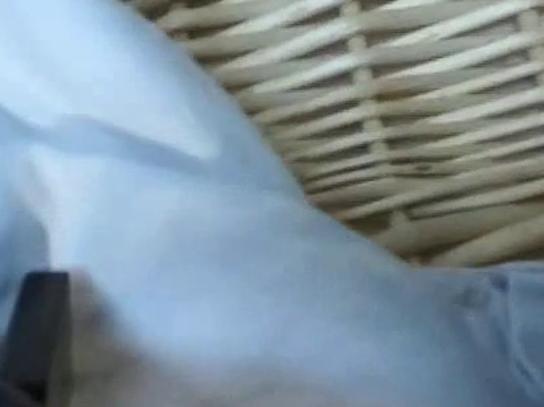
Which is closer: pixel (481,4), pixel (237,241)?
(a) pixel (237,241)
(b) pixel (481,4)
(a)
How far is pixel (199,90) from me, looking through this camera?
(a) 31.5 cm
(b) 18.2 cm
(b)
Hey, which is nearer the camera, pixel (262,5) or pixel (268,348)?
(a) pixel (268,348)
(b) pixel (262,5)
(a)
I'm wondering how far pixel (237,241) is from pixel (481,4).
(a) 7.0 cm
(b) 25.2 cm
(c) 13.3 cm
(c)
what is distance of pixel (253,365) to the camera
(a) 12.0 cm
(b) 33.2 cm
(c) 23.7 cm
(d) 16.9 cm
(d)
In this picture, how far from the camera is pixel (203,288)?
(a) 27.5 cm
(b) 17.1 cm
(c) 44.1 cm
(b)
What's the 3D distance pixel (262,5) to pixel (203,288)?
(a) 47.6 cm
(b) 13.1 cm
(c) 24.9 cm
(d) 91.0 cm
(b)
